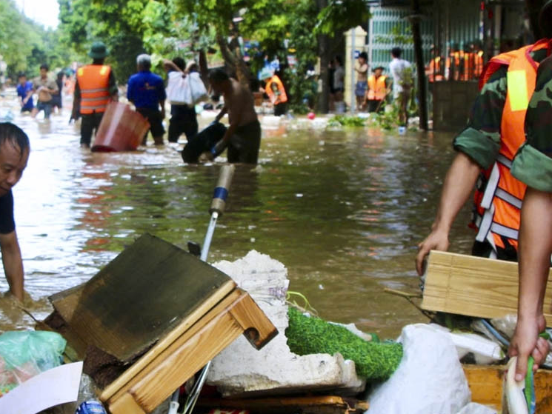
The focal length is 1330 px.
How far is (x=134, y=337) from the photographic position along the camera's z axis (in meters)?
4.68

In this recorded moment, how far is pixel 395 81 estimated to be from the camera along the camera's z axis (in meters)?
32.8

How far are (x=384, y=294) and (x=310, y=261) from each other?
1407 mm

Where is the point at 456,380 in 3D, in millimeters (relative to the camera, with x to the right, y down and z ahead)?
(657, 635, 4935)

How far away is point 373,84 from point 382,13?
4.30 meters

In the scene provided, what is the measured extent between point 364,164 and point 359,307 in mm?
11518

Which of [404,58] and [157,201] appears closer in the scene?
[157,201]

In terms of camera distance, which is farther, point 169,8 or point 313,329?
point 169,8

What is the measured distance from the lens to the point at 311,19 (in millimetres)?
42377

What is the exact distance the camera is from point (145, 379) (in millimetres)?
4357

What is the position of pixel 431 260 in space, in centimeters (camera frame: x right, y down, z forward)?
(60, 21, 525)

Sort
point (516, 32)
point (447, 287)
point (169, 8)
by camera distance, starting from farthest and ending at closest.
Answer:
point (169, 8)
point (516, 32)
point (447, 287)

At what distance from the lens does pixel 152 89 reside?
22.9 metres

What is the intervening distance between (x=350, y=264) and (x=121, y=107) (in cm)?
1352

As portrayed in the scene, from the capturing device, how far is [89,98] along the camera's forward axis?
76.5ft

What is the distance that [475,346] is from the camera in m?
5.35

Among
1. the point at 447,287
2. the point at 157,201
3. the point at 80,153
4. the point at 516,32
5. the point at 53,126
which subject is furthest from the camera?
the point at 53,126

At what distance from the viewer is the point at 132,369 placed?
4.37 meters

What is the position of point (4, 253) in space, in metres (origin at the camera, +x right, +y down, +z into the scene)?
(-1.41, 0.24, 6.82)

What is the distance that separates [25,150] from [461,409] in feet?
8.31

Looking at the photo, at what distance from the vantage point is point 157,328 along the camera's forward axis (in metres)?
4.59

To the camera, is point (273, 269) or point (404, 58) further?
point (404, 58)

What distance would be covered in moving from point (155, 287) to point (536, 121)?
163cm
